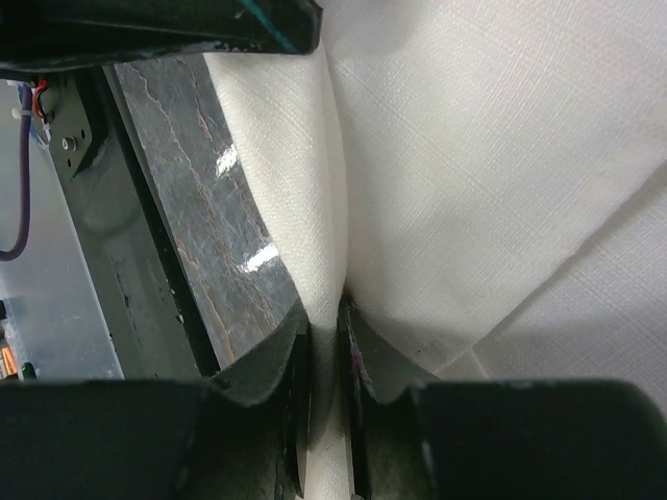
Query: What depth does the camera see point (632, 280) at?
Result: About 0.093 m from the camera.
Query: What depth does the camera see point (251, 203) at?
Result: About 0.182 m from the camera.
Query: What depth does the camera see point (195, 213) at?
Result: About 0.215 m from the camera.
